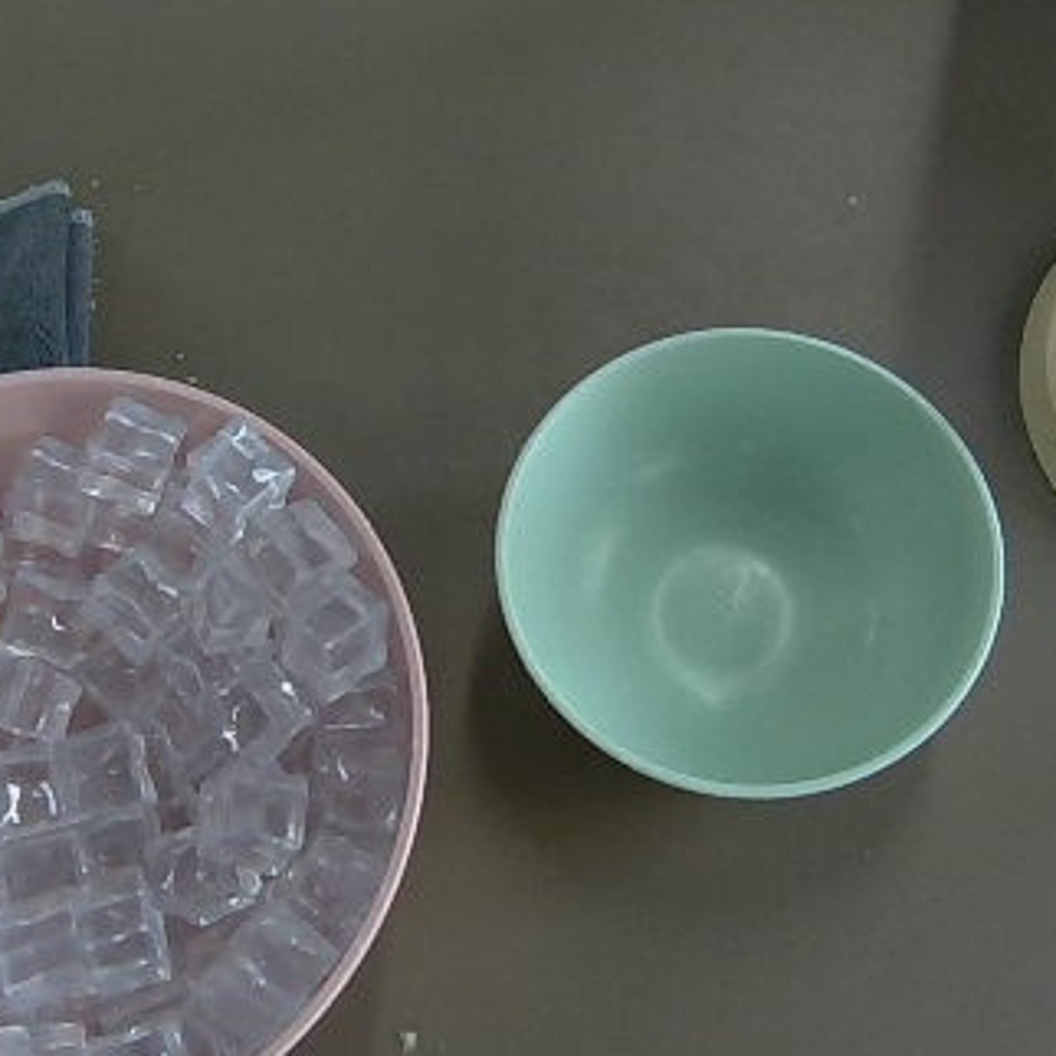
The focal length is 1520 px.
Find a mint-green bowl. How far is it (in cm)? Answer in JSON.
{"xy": [755, 552], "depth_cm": 45.5}
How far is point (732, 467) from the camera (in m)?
0.452
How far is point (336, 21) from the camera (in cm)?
55.1
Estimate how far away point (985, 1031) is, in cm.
41.6
